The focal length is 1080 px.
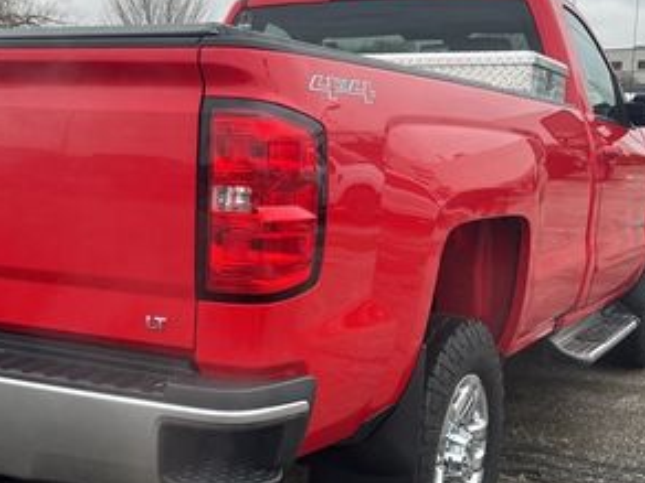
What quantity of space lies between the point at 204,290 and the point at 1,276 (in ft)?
1.83

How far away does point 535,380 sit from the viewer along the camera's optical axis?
5756 mm

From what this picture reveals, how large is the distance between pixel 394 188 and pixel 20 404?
3.23 ft

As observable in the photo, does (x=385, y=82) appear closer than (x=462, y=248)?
Yes

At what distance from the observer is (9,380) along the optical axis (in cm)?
230

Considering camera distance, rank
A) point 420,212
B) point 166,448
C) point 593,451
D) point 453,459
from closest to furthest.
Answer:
point 166,448 → point 420,212 → point 453,459 → point 593,451

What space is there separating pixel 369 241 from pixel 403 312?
265 millimetres

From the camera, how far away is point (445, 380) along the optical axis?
2.93m

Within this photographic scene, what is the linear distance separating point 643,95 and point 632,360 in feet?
5.14

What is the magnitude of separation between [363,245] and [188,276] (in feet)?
1.39

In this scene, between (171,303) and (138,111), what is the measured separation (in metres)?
0.41

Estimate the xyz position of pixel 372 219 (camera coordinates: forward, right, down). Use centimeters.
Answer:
(247, 11, -5)

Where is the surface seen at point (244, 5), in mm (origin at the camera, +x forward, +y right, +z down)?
(5260, -381, -1134)

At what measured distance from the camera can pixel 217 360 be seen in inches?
88.9

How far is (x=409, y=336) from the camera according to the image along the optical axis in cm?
272

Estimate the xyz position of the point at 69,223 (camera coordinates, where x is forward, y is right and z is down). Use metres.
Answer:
(2.36, -0.56, -0.04)

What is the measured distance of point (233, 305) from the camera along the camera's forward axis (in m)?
2.24

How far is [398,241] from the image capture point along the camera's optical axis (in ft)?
8.51

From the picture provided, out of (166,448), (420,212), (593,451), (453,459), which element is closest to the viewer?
(166,448)

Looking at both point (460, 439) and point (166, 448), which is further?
point (460, 439)

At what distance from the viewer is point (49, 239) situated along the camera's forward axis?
239cm

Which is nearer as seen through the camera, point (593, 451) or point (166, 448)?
point (166, 448)

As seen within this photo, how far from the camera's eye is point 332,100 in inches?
92.4
